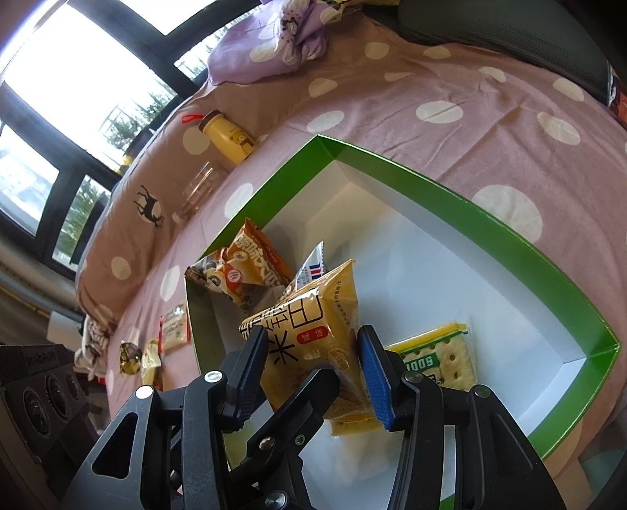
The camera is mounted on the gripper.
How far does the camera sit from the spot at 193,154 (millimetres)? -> 452
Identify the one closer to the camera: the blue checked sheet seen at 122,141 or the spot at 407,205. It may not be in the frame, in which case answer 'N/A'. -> N/A
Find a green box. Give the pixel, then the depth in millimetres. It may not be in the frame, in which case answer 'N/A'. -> 510,235, 80mm
